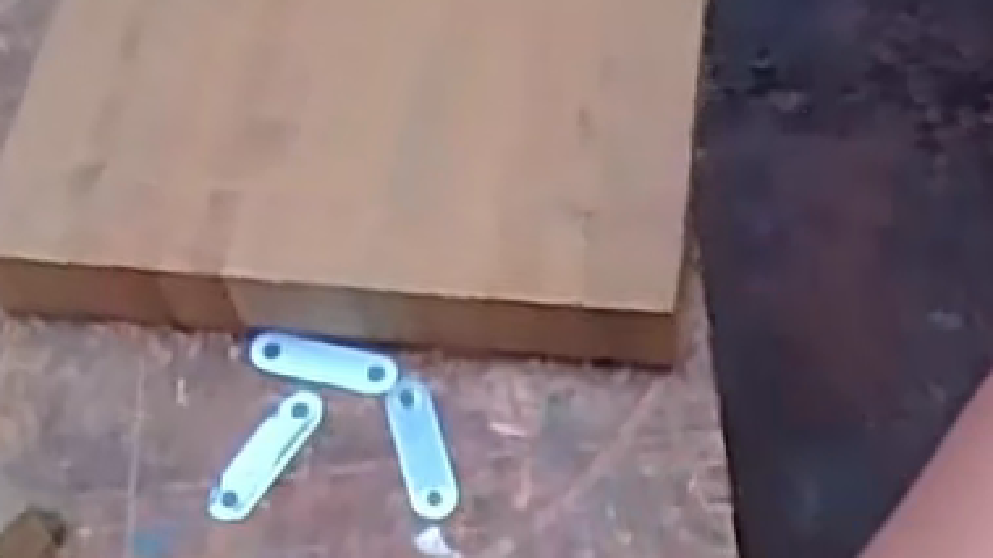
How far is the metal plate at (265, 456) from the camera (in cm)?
59.5
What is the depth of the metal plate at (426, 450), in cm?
59.2
